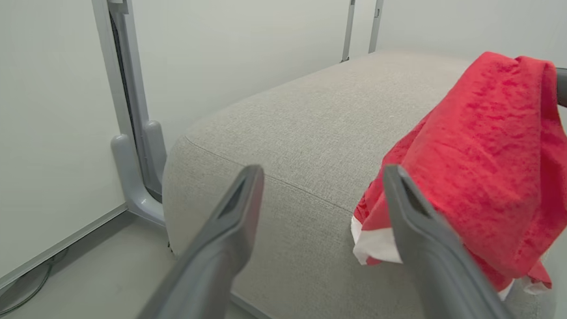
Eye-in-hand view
Pixel [361, 116] vs pixel [420, 58], which is nearer the lens? Tell me briefly. Looking at pixel [361, 116] and pixel [420, 58], what sits nearer the lens is pixel [361, 116].
Determine whether pixel [137, 263] is located at a distance greater than 1 metre from the camera. (yes/no) No.
What distance is pixel [542, 92] from the camera at? Use meters. Roughly is fine. Tell me briefly. Along the camera's viewing axis, pixel [542, 92] is 0.17 metres out.
Say the depth of pixel [178, 19]. Use meters. Roughly is fine. Tell me briefly. The range from the camera to pixel [178, 19] is 0.72 metres.
Which one is closer to the lens, pixel [4, 279] or pixel [333, 45], in this image? Tell me briefly. Weighing pixel [4, 279] against pixel [333, 45] for camera distance, the nearer is pixel [4, 279].
What's the 3D distance pixel [420, 58] to pixel [178, 19]? Use meters. Roughly is fine. Tell me briefly. Pixel [178, 19] lies at a distance from pixel [420, 58] of about 0.66 metres.
What is the Euclidean distance between pixel [333, 45] and pixel [542, 92]? Use meters. Roughly is fine. Tell me briefly. Pixel [333, 45] and pixel [542, 92] are 1.28 metres apart.
Report the point-to-point distance between pixel [137, 263] and pixel [361, 116]. Use meters. Roughly is fine. Tell me briefly. Measured in 3D, the distance from pixel [137, 263] to pixel [361, 116] is 0.56 metres.
